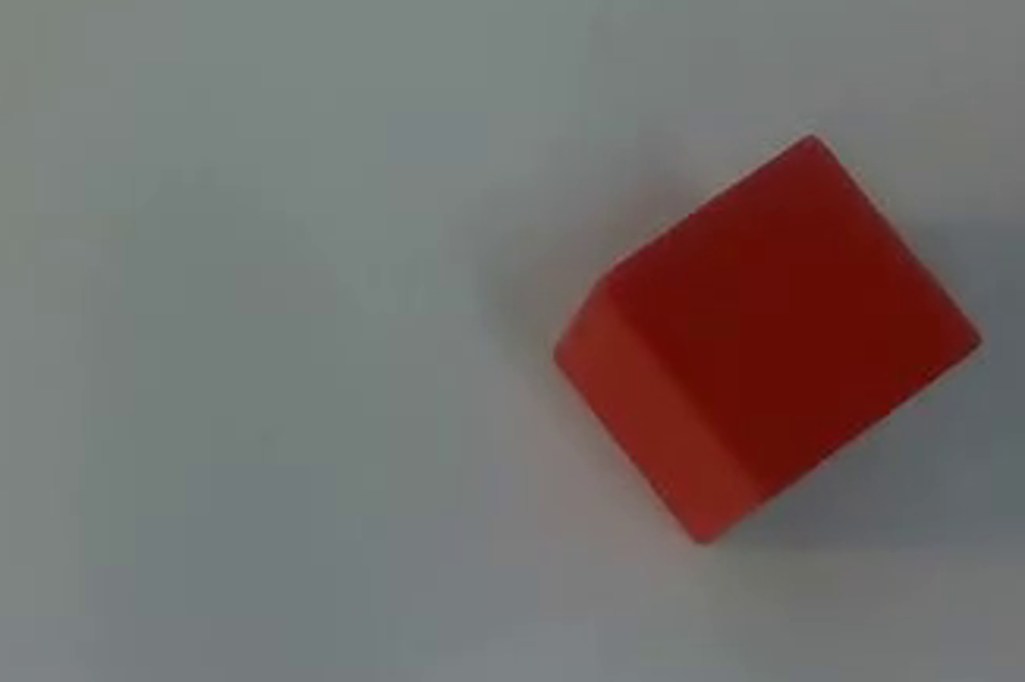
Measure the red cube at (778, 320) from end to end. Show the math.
True span ≈ 6.3 cm
Edges: (617, 439), (895, 234)
Span in the image = √((895 − 617)² + (439 − 234)²) = 345 px
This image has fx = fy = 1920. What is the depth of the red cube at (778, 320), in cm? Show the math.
Distance = focal length × true span ÷ span in the image = 1920 × 6.3 ÷ 345 = 35.1 cm
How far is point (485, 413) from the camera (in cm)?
37.1
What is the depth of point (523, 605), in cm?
36.1
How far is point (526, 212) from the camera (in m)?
0.384
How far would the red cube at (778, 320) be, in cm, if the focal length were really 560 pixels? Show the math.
Distance = focal length × true span ÷ span in the image = 560 × 6.3 ÷ 345 = 10.2 cm
